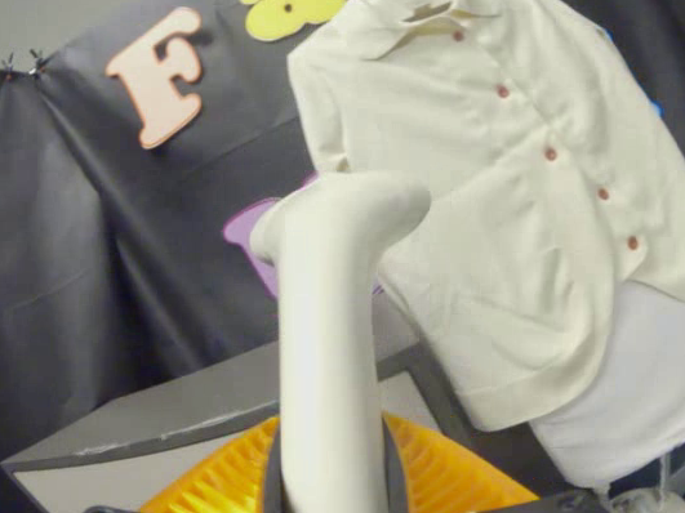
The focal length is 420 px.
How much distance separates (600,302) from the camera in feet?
1.31

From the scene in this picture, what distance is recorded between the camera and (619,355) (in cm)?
39.3

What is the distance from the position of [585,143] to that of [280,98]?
59.4 cm

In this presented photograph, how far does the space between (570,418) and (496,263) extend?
0.775 feet

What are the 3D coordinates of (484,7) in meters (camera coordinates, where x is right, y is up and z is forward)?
(0.191, 0.377, 0.445)

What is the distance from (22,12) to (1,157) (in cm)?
148.8

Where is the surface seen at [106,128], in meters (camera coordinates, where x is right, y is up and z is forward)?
(-0.550, 0.337, 0.832)

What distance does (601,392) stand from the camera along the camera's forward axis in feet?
1.29

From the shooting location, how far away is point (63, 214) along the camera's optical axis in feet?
2.39

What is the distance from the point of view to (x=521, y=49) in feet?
1.46

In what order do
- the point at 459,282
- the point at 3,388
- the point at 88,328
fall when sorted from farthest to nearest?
the point at 88,328
the point at 3,388
the point at 459,282

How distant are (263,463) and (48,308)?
0.71m

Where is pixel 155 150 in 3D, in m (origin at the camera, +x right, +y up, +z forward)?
(-0.404, 0.260, 0.823)

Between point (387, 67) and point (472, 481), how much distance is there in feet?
1.60

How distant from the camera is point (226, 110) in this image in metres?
0.81

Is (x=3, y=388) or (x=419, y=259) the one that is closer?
(x=419, y=259)

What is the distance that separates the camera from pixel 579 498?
66 mm

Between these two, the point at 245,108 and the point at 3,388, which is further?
the point at 245,108

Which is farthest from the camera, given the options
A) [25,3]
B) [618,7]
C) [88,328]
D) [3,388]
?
[25,3]

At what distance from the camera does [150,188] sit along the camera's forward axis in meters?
0.82

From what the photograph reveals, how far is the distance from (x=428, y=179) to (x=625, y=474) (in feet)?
1.80

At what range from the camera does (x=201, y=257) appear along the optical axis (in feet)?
2.70

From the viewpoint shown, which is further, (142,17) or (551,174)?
(142,17)
